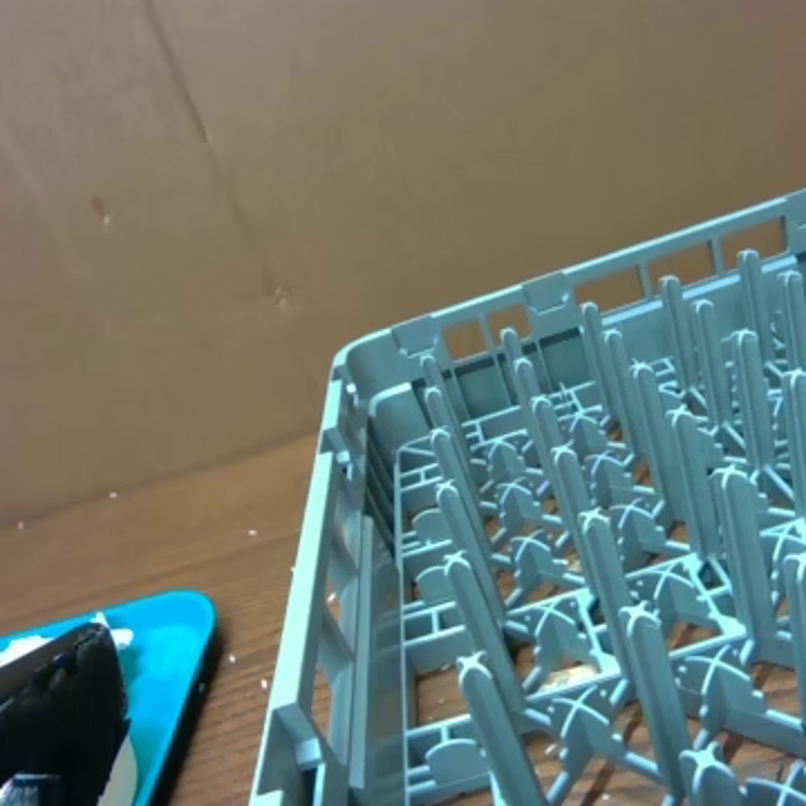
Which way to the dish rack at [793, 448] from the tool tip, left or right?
right
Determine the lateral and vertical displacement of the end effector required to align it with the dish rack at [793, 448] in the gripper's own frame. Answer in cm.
right 14.6 centimetres / down 8.4 centimetres
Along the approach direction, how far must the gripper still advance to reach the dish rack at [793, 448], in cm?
approximately 21.7 centimetres
